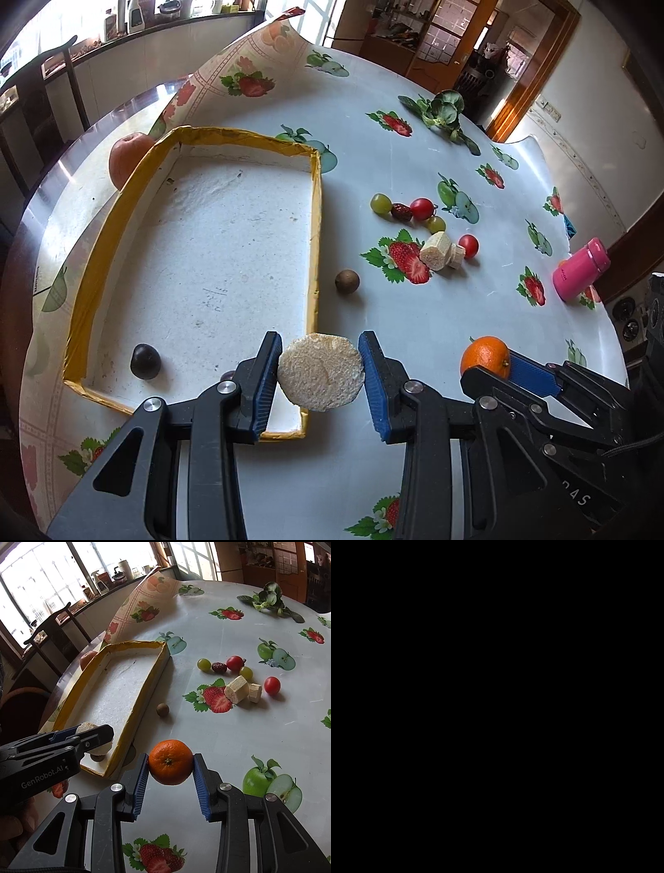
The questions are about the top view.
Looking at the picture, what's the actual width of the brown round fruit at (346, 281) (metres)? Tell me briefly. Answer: That'd be about 0.022 meters.
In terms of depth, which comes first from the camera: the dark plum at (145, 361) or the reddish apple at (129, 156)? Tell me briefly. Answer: The closer one is the dark plum.
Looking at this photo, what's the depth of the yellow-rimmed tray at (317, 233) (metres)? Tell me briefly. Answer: Maybe 0.213 meters.
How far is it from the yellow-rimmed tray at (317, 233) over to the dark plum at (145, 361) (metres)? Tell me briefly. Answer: ~0.172 meters
